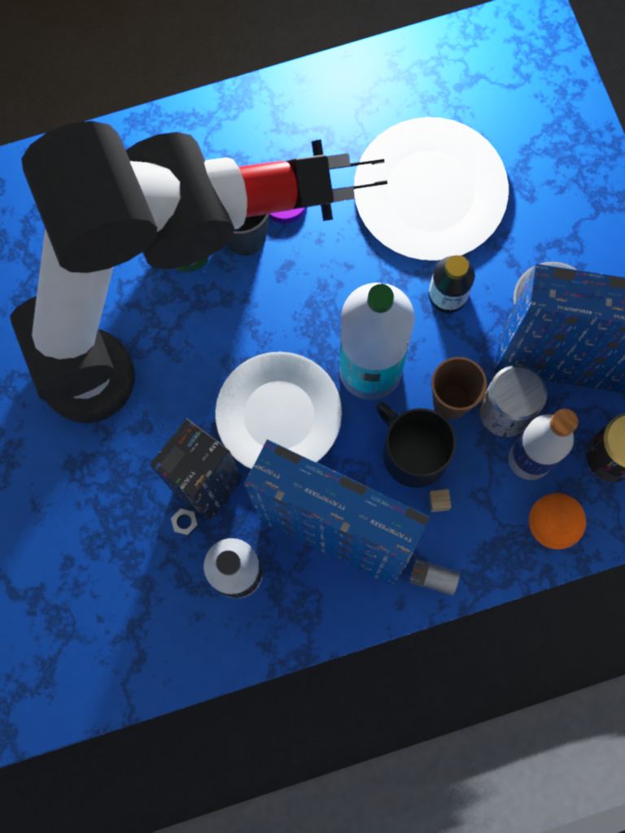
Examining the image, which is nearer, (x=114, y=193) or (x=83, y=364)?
(x=114, y=193)

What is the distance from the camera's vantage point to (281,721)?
2190 mm

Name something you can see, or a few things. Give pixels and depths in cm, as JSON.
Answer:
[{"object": "nut", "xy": [177, 519], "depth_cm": 148.8}, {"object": "bottle", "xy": [451, 284], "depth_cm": 147.8}]

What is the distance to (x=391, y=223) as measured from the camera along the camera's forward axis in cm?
158.8

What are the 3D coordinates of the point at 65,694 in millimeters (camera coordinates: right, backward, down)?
(-326, -1454, 367)

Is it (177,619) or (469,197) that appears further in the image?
(469,197)

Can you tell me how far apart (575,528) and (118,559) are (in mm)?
610

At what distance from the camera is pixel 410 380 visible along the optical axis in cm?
154.5

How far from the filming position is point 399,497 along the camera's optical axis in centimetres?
150.7

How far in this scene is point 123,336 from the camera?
1565mm

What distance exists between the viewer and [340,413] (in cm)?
151.4

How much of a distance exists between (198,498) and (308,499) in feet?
0.63

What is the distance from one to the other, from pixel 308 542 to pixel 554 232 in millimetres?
574

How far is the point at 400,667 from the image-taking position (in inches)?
87.04

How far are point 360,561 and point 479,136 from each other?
25.96 inches

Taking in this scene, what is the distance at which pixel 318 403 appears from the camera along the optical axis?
1.53m

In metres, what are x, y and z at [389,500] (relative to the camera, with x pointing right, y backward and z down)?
(0.083, -1.195, 0.091)

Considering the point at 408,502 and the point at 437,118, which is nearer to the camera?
the point at 408,502
